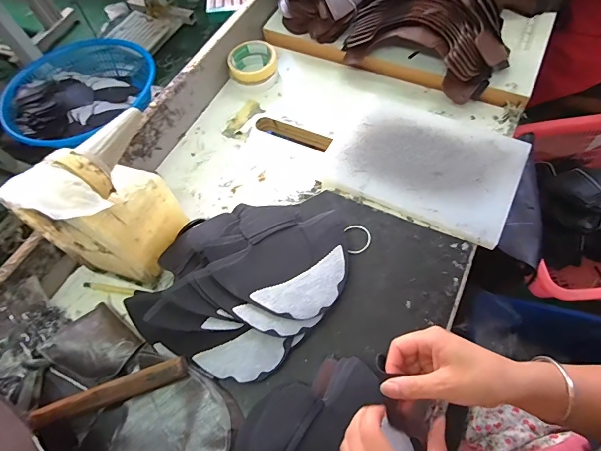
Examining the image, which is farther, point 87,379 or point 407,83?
point 407,83

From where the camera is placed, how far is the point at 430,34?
2.033 ft

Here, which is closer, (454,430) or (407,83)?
(454,430)

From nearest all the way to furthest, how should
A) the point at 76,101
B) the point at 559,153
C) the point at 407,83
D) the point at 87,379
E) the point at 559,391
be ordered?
the point at 559,391, the point at 87,379, the point at 407,83, the point at 559,153, the point at 76,101

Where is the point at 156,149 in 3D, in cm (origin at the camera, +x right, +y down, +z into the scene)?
(-23.8, -12.7, 63.6)

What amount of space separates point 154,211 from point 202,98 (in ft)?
0.907

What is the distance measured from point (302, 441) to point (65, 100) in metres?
1.376

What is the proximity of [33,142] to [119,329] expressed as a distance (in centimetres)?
95.4

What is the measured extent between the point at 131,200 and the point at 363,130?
362 mm

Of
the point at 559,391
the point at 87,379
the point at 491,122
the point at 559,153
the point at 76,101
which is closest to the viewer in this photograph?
the point at 559,391

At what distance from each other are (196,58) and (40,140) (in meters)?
0.791

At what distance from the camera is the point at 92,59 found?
57.31 inches

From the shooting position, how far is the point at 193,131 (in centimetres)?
67.9

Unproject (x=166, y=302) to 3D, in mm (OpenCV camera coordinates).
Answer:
(-165, 96, 474)

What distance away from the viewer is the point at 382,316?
473 mm

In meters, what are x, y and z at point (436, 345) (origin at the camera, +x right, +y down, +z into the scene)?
(0.125, 0.110, 0.326)

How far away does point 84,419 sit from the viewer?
0.472m

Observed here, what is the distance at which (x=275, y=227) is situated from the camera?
1.729ft

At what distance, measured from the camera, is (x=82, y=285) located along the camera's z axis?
0.569 m

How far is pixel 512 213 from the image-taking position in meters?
0.536

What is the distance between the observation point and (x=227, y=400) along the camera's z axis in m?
0.448

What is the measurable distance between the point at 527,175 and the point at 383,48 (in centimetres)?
33.9

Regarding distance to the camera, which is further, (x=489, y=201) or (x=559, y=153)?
(x=559, y=153)
